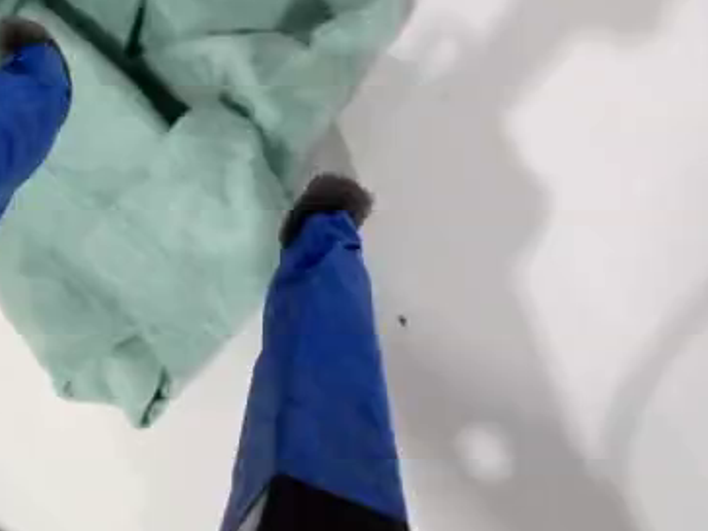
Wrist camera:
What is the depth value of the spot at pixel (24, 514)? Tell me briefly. Depth: 15.2 inches.
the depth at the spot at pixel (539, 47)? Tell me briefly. Approximately 10.1 inches.
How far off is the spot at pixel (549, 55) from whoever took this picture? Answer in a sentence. It's about 10.1 inches away.
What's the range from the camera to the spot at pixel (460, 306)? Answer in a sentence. The spot at pixel (460, 306) sits about 11.0 inches away.
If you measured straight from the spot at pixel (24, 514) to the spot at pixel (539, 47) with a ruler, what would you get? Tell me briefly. Best guess: 10.9 inches.
